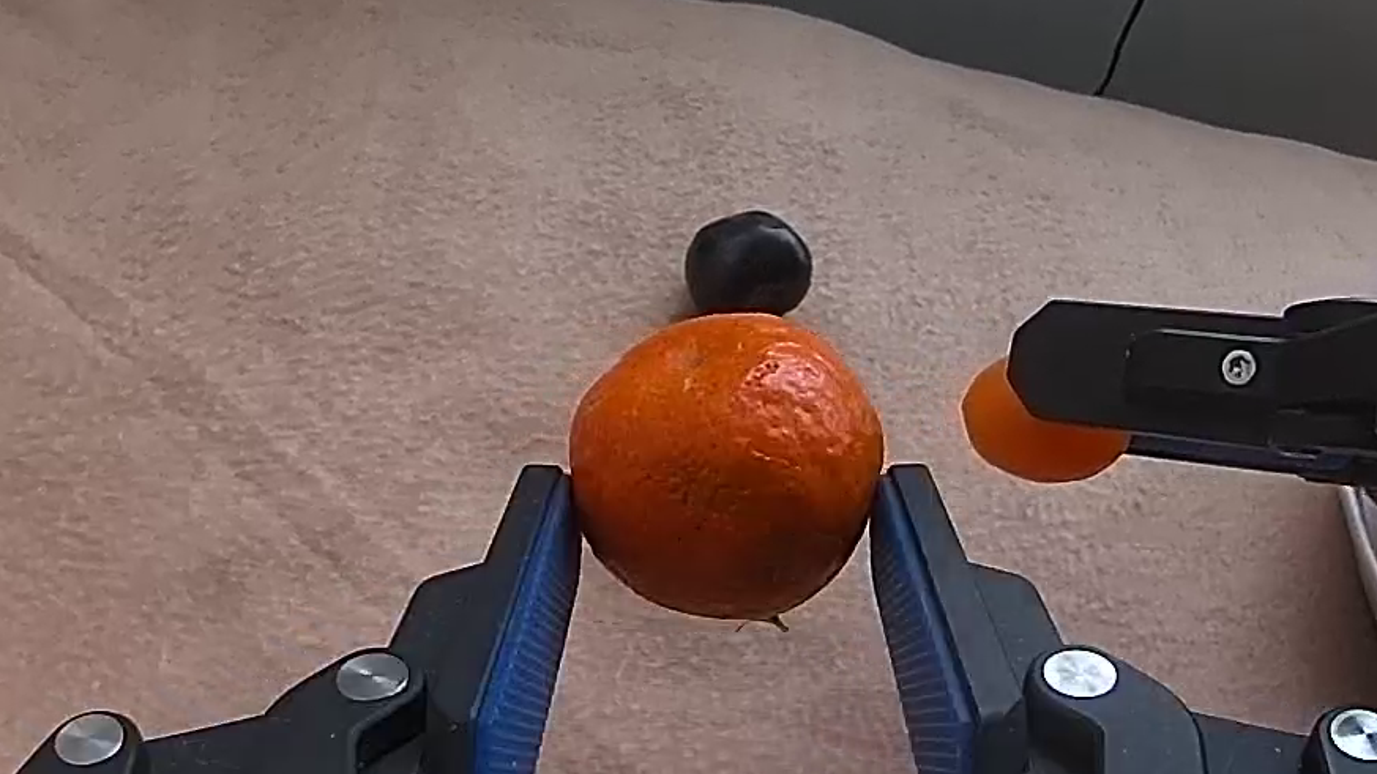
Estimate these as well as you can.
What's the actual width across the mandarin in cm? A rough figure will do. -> Just about 4 cm.
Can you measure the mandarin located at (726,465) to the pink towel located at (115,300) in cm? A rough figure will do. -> Approximately 15 cm.
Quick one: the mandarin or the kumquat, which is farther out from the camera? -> the kumquat
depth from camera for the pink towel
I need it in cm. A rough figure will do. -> Around 18 cm.
